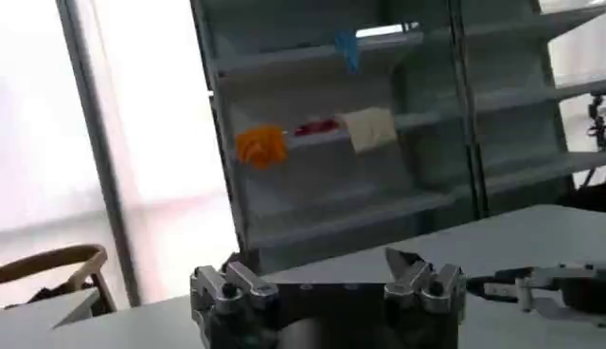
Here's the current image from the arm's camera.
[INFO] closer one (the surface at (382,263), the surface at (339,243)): The surface at (382,263).
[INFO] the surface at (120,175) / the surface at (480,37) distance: 6.3 ft.
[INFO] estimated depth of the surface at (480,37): 4.6 ft.
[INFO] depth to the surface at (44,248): 5.4 ft.
